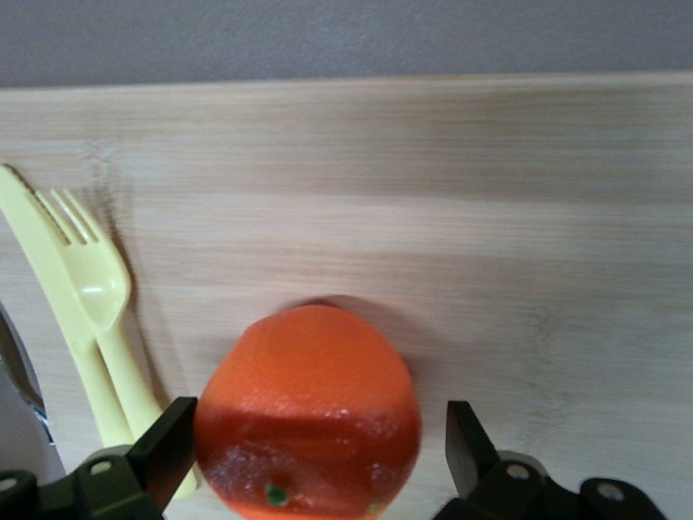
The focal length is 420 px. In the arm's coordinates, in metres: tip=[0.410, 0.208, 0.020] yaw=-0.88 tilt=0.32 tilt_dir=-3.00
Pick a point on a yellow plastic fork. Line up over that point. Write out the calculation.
Yellow plastic fork: pixel (92, 314)
Going straight down, the gripper lands at: (330, 401)
Gap right in the picture ≈ -0.095 m
Gap up in the picture ≈ 0.039 m
Picture right, in the arm's axes = (cos(yaw), sin(yaw)) = (cos(-0.88), sin(-0.88)) = (0.637, -0.771)
Picture up, in the arm's axes = (-sin(yaw), cos(yaw)) = (0.771, 0.637)
Move = gap right × picture right + gap up × picture up = -0.095 × (0.637, -0.771) + 0.039 × (0.771, 0.637) = (-0.030, 0.098) m
Goal = tip + move = (0.410, 0.208) + (-0.030, 0.098) = (0.380, 0.306) m
Distance to move = √((-0.030)² + 0.098²) = 0.102 m
Lined up already (within 0.02 m)? 0.102 ≥ 0.02, so no
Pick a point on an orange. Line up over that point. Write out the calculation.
Orange: pixel (309, 416)
Going straight down, the gripper lands at: (330, 401)
Gap right in the picture ≈ 0.005 m (measured in the arm's xy plane; from this camera angle, the point appears left of the landing spot)
Gap up in the picture ≈ 0.035 m (measured in the arm's xy plane; from this camera angle, the point appears below the landing spot)
Picture right, in the arm's axes = (cos(yaw), sin(yaw)) = (cos(-0.88), sin(-0.88)) = (0.637, -0.771)
Picture up, in the arm's axes = (-sin(yaw), cos(yaw)) = (0.771, 0.637)
Move = gap right × picture right + gap up × picture up = 0.005 × (0.637, -0.771) + 0.035 × (0.771, 0.637) = (0.030, 0.018) m
Goal = tip + move = (0.410, 0.208) + (0.030, 0.018) = (0.440, 0.226) m
Distance to move = √(0.030² + 0.018²) = 0.035 m
Lined up already (within 0.02 m)? 0.035 ≥ 0.02, so no
